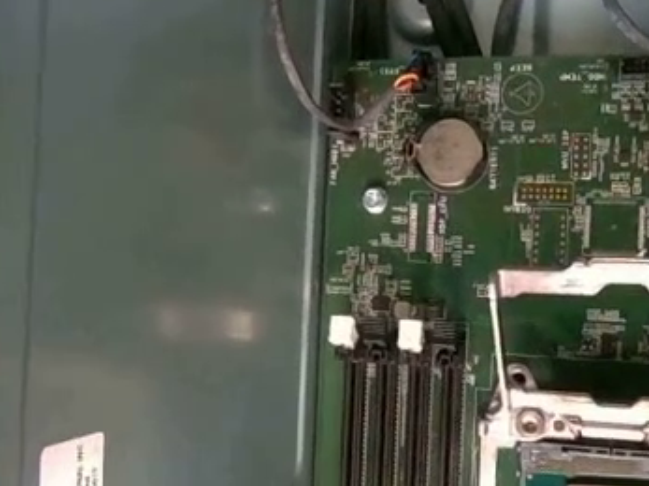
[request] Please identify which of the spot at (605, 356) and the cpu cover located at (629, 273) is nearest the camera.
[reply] The cpu cover located at (629, 273).
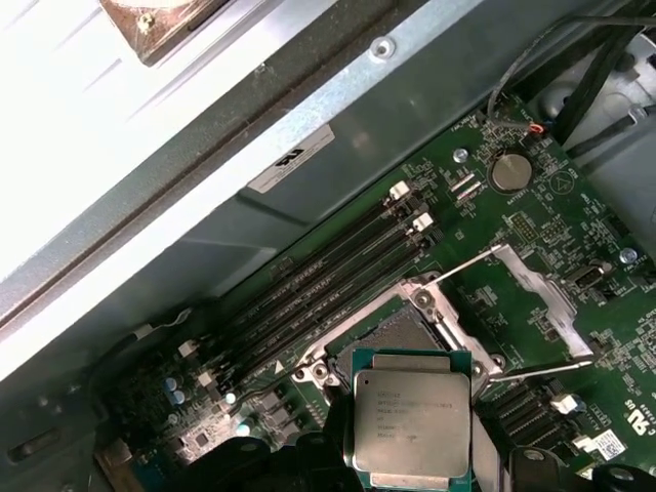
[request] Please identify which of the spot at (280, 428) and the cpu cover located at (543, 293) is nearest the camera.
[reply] The cpu cover located at (543, 293).
